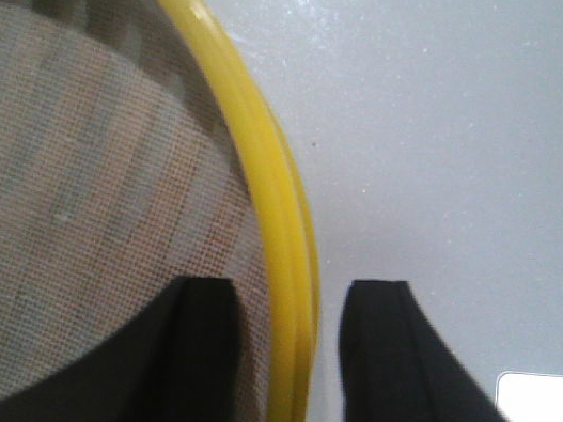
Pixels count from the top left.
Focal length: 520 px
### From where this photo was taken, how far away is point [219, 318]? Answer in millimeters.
99 millimeters.

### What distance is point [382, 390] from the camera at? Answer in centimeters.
8.0 centimeters.

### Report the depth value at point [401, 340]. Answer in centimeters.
9.2 centimeters.

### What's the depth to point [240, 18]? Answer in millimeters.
164 millimeters.

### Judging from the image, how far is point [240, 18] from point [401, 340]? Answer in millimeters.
115 millimeters.

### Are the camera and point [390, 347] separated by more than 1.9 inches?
Yes.

